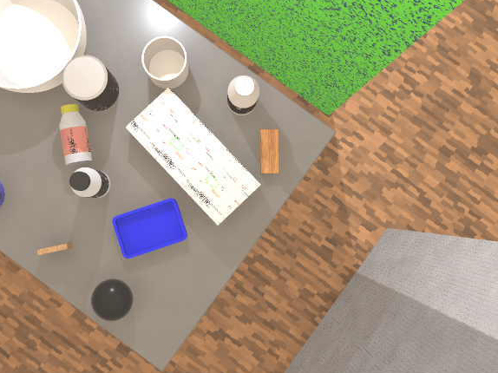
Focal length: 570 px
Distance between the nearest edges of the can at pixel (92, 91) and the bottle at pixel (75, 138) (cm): 0.6 centimetres
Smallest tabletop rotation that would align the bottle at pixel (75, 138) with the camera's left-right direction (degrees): 79 deg
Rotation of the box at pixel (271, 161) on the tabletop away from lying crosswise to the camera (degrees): 89 deg
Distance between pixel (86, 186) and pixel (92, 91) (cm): 15.3 centimetres
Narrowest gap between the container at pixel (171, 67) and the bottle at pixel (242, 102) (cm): 8.0 centimetres
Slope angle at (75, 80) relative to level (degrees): 0 deg
